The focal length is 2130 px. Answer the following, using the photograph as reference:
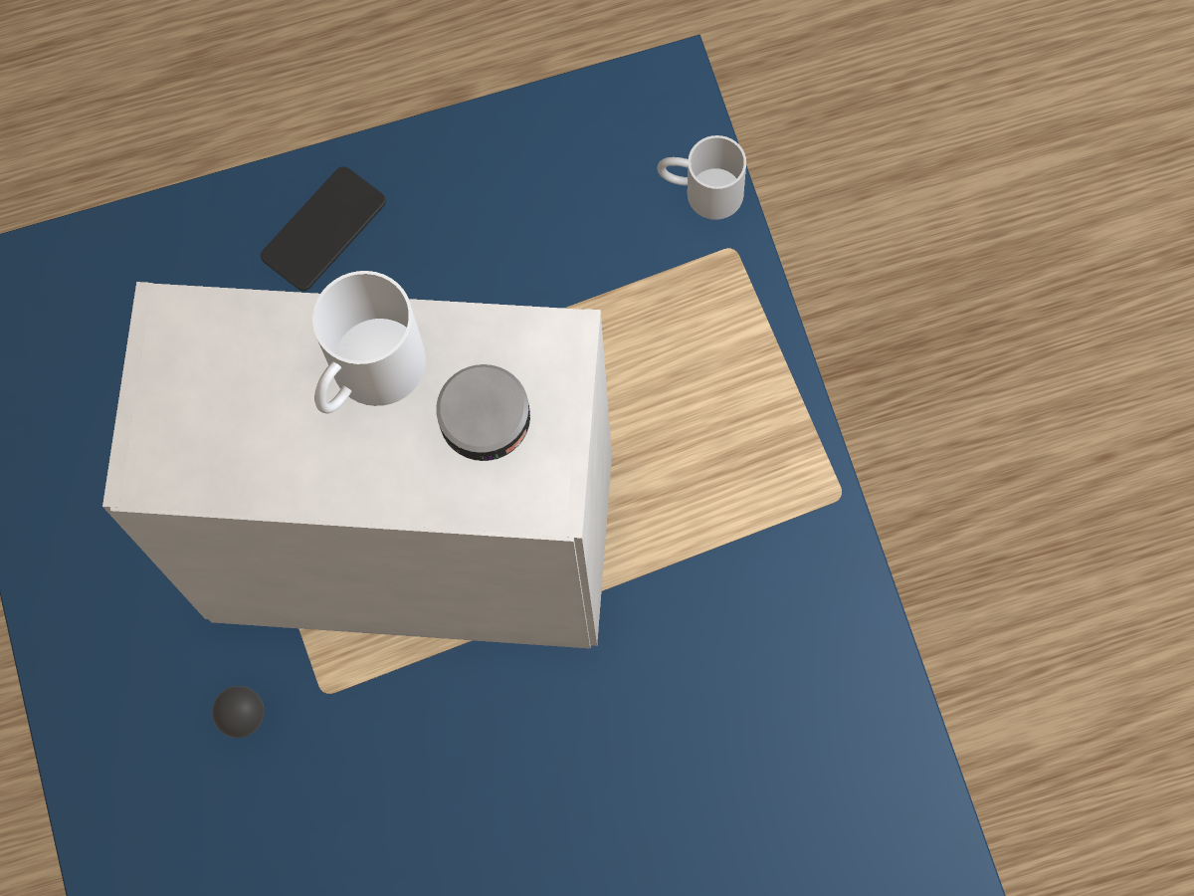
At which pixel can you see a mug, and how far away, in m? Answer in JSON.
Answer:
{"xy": [711, 176], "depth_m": 2.549}

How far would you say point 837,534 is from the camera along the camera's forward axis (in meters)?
2.415

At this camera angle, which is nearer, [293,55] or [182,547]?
[182,547]

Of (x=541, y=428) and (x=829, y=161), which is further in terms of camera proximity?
(x=829, y=161)

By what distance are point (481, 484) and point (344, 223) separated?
0.681 meters

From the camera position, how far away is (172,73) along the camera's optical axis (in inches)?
131.24

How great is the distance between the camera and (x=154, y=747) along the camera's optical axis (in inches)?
93.10

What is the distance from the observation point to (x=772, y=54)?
3312 mm

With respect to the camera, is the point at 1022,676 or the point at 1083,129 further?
the point at 1083,129

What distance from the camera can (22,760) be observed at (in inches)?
118.59

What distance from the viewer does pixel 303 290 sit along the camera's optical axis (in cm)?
252.1

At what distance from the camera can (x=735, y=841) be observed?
2314 mm

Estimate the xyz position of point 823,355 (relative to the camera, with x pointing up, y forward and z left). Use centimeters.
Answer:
(13.7, 315.9, -33.6)

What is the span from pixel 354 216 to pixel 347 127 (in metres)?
0.790

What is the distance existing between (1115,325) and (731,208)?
2.923 feet

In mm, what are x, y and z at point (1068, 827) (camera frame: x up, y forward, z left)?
(-524, 2940, -651)

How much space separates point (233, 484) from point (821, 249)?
1.452 m

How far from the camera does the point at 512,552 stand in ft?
6.548
